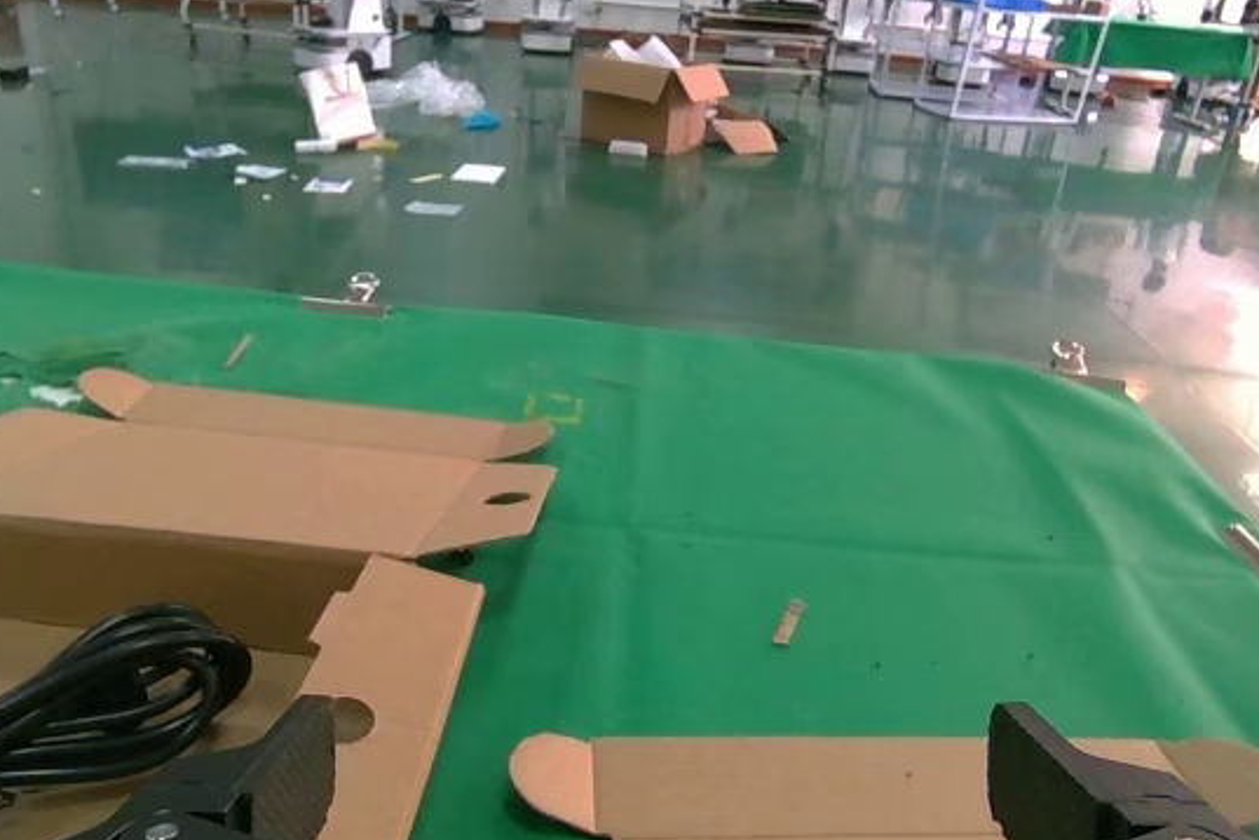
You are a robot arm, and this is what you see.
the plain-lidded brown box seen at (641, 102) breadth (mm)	339
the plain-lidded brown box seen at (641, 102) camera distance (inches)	158
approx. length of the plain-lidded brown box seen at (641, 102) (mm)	558
